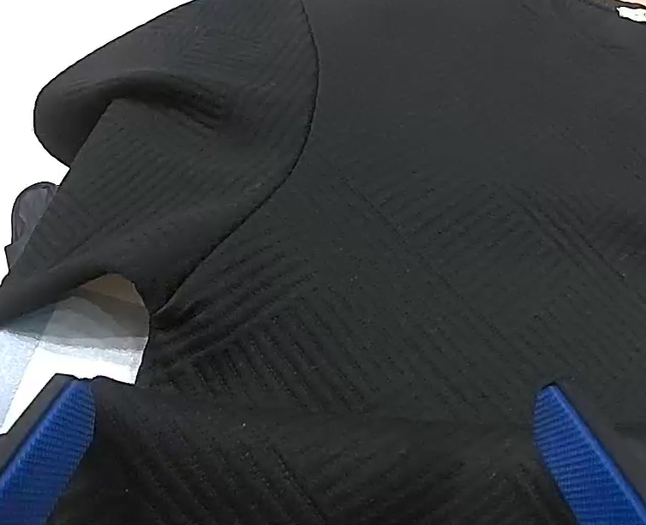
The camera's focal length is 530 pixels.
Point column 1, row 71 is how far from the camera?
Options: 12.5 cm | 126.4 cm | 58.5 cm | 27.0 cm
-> 126.4 cm
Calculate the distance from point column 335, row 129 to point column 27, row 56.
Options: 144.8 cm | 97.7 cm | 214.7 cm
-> 144.8 cm
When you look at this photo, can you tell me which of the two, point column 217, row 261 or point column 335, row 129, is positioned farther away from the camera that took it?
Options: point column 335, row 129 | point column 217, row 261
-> point column 335, row 129
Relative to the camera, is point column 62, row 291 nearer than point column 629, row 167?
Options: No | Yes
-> Yes
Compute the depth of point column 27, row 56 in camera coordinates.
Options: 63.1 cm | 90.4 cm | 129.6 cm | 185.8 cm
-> 129.6 cm
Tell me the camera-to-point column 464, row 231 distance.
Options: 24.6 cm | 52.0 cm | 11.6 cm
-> 24.6 cm
